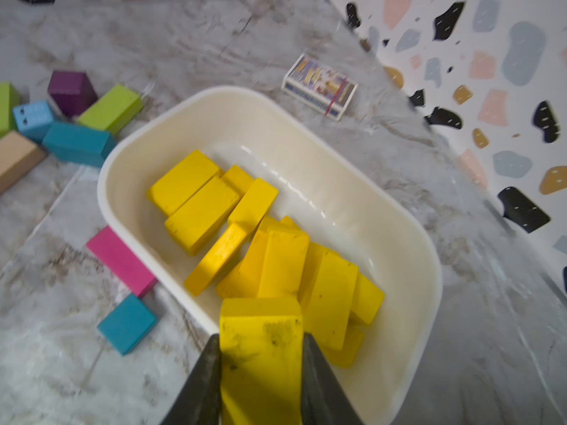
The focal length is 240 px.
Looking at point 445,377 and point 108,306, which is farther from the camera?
point 445,377

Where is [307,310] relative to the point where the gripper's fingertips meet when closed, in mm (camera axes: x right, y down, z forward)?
(24, 14, 76)

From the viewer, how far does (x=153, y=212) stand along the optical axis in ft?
0.655

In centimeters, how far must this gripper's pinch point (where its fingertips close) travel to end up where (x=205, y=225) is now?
11.3

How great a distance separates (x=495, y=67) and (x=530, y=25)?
0.040 metres

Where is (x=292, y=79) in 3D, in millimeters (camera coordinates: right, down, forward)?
(10, -157, 302)

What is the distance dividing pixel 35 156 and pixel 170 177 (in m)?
0.133

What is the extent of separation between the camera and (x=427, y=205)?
0.984ft

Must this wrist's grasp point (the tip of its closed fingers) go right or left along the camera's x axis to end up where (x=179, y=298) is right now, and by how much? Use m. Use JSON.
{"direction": "left", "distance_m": 0.054}

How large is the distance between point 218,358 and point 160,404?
0.134 metres

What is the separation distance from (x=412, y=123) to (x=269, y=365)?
0.369 m

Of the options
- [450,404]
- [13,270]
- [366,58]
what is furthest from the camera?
[366,58]

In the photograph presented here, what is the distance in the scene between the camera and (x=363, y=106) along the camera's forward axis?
0.342 m

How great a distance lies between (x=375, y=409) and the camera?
0.478 ft

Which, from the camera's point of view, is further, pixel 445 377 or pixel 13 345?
pixel 445 377

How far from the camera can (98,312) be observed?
174 millimetres

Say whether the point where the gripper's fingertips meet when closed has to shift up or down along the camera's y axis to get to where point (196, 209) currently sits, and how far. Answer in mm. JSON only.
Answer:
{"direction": "up", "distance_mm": 53}

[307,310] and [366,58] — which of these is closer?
[307,310]

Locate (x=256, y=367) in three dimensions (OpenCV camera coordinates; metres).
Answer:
(-0.010, 0.050, 0.081)

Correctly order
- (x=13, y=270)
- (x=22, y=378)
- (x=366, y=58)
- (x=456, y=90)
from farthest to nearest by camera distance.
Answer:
(x=366, y=58) > (x=456, y=90) > (x=13, y=270) > (x=22, y=378)

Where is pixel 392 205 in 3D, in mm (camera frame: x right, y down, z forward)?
(89, -5, 206)

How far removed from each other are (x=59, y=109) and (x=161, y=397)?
268 millimetres

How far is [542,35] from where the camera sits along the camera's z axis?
0.905ft

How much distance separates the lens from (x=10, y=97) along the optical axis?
206mm

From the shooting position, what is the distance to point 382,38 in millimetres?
411

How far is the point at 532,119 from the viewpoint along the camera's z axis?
0.993 ft

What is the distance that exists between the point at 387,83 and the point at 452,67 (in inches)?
3.12
